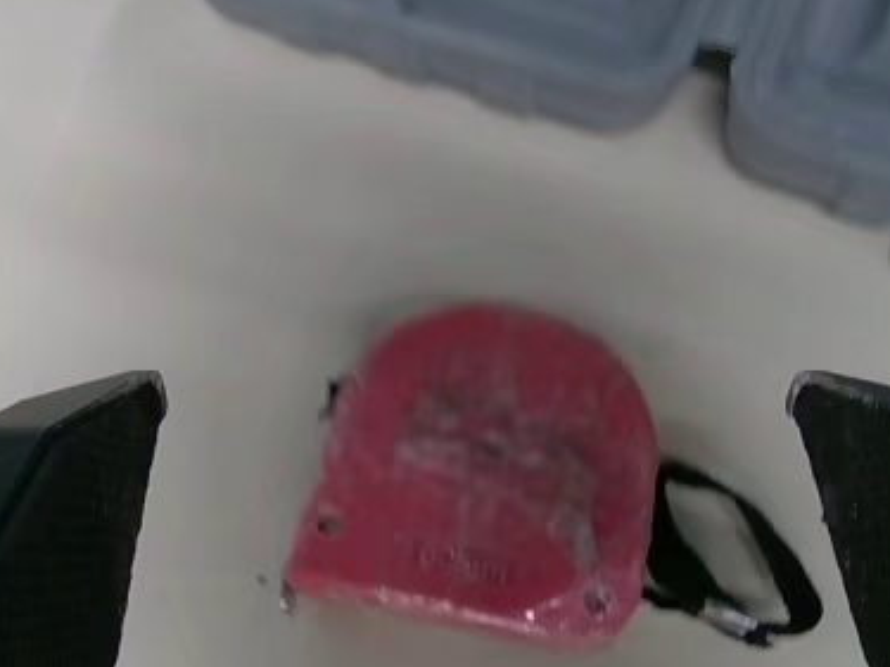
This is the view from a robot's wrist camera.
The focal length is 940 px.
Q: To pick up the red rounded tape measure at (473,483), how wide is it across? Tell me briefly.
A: Approximately 5.5cm.
